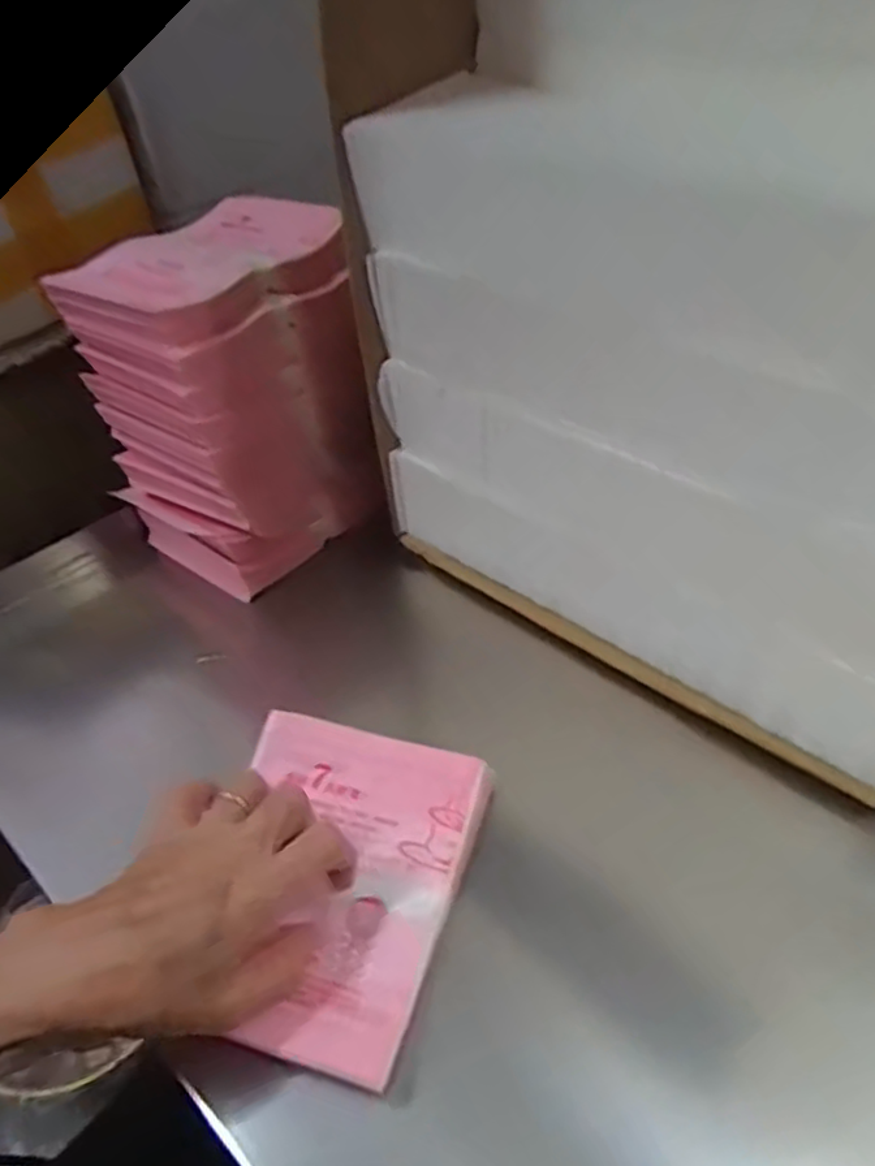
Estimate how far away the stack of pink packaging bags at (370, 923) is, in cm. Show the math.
Endpoints: (385, 737), (278, 1059)
Actual size ≈ 16.9 cm
Apparent size = √((385 − 278)² + (1059 − 737)²) = 339 px
Focal length ≈ 810 px
Distance from the camera = focal length × actual size ÷ apparent size = 810 × 16.9 ÷ 339 = 40.4 cm
